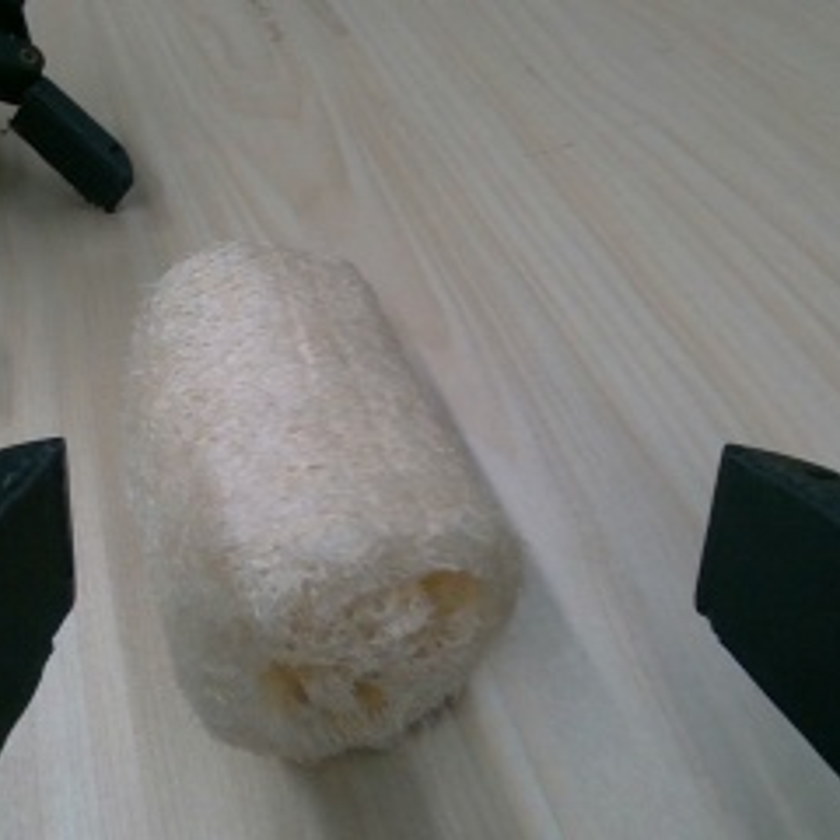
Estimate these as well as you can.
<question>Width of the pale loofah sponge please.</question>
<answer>approximately 0.059 m</answer>
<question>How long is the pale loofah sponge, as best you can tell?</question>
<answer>approximately 0.100 m</answer>
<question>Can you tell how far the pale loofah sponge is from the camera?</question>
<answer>approximately 0.114 m</answer>
